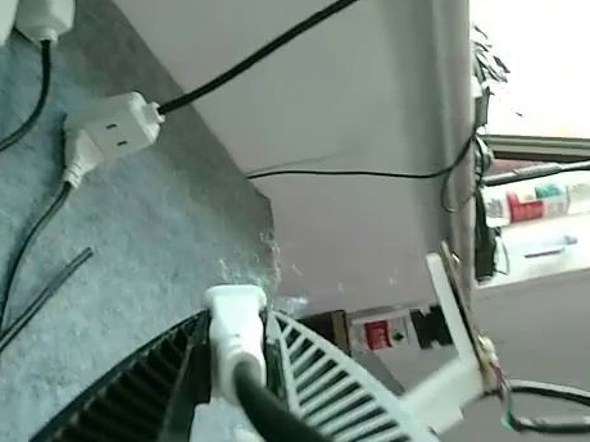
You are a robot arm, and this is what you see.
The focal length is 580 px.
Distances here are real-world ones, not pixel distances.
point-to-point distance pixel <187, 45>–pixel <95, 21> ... 9.8 cm.
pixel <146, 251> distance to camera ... 42.2 cm.
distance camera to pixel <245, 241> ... 68.9 cm.
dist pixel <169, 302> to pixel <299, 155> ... 28.9 cm.
